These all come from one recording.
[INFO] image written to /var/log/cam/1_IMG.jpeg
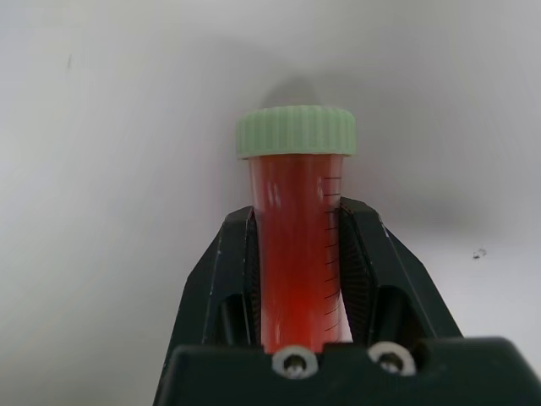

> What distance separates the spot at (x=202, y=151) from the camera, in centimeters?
10.9 cm
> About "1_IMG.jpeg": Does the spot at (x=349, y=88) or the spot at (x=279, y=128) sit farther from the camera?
the spot at (x=349, y=88)
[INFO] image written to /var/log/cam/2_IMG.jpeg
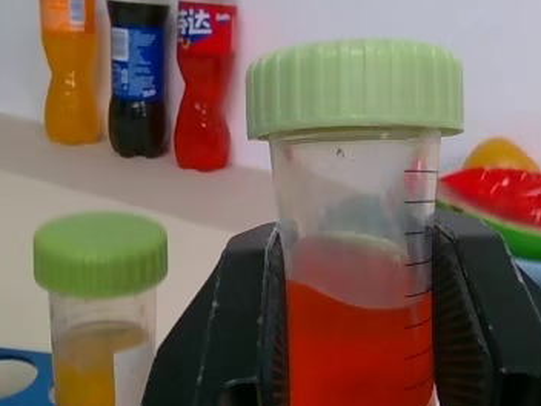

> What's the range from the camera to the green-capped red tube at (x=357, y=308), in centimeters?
8.9 cm
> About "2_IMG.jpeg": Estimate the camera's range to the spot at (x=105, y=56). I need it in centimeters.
75.3 cm
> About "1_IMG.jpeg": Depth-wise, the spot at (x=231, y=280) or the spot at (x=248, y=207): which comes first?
the spot at (x=231, y=280)
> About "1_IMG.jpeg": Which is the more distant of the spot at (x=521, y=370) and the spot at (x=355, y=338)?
the spot at (x=355, y=338)
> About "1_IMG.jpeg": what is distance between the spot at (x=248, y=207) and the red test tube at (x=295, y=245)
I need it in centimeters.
2.0 cm
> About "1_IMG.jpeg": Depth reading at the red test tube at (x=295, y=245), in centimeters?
8.6 cm
